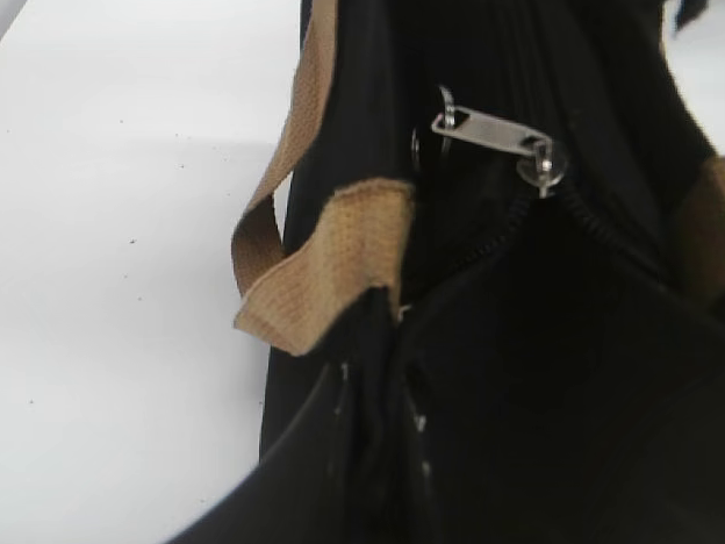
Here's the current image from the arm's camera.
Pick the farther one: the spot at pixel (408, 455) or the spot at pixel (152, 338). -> the spot at pixel (152, 338)
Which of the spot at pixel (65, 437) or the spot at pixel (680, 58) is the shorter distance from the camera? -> the spot at pixel (65, 437)
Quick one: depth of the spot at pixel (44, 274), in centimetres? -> 30.4 centimeters
